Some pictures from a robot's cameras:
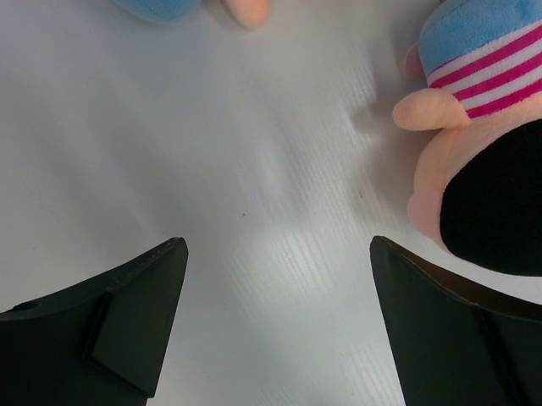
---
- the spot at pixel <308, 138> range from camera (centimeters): 22.8
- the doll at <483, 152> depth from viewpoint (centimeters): 17.3
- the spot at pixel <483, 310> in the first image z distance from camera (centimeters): 6.8
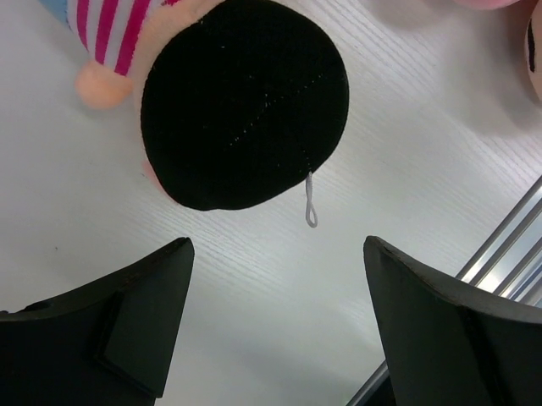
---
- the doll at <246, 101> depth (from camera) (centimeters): 14.2
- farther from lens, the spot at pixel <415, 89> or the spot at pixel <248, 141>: spot at pixel <415, 89>
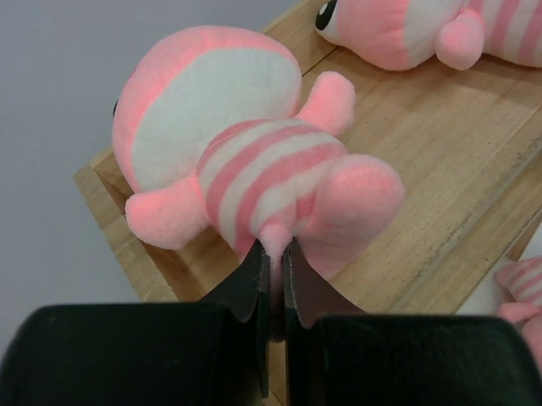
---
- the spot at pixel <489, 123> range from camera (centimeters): 21.0
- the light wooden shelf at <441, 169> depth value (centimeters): 20.1
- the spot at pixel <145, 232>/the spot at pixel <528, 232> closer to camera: spot at pixel <145, 232>
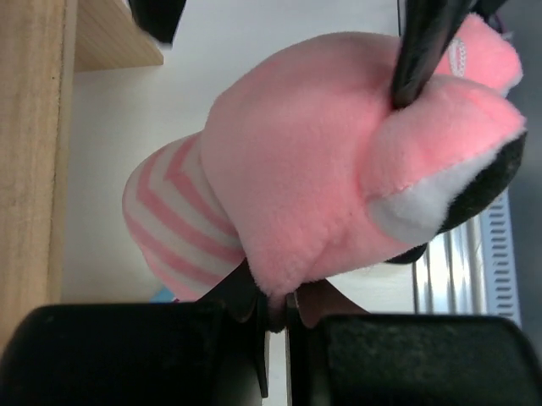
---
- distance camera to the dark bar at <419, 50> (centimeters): 6.8
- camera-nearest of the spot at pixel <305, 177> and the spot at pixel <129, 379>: spot at pixel <129, 379>
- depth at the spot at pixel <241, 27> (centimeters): 52.9
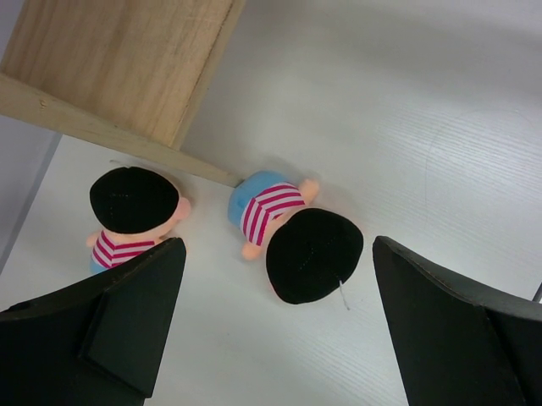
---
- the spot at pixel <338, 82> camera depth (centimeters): 44.2
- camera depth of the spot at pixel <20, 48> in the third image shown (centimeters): 30.2
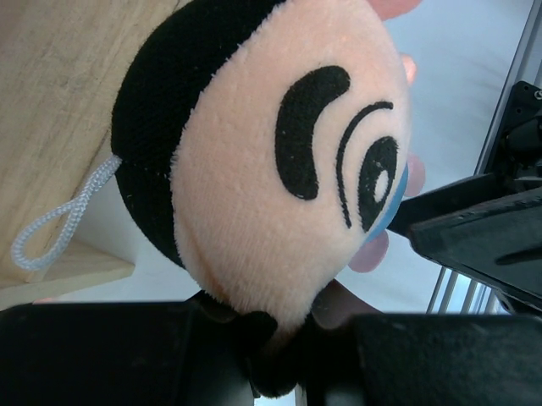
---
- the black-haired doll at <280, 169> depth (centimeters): 7.1
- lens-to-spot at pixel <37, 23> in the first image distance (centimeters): 19.6
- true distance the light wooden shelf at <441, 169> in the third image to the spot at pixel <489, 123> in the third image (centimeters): 4.7
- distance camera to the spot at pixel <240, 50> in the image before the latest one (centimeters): 47.8
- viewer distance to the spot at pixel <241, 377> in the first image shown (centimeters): 25.5
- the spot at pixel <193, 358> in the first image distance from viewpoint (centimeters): 24.7
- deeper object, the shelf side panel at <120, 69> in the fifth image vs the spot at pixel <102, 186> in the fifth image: spot at pixel <102, 186> in the fifth image
